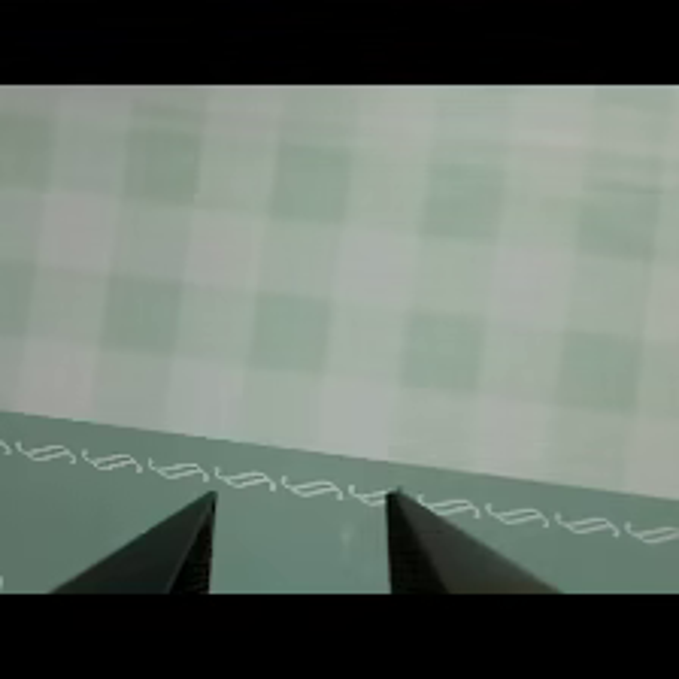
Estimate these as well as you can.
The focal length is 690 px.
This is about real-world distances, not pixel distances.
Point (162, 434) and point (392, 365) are 12.3cm apart.
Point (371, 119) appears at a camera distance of 36.1cm.
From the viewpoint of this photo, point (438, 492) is 35.0cm away.
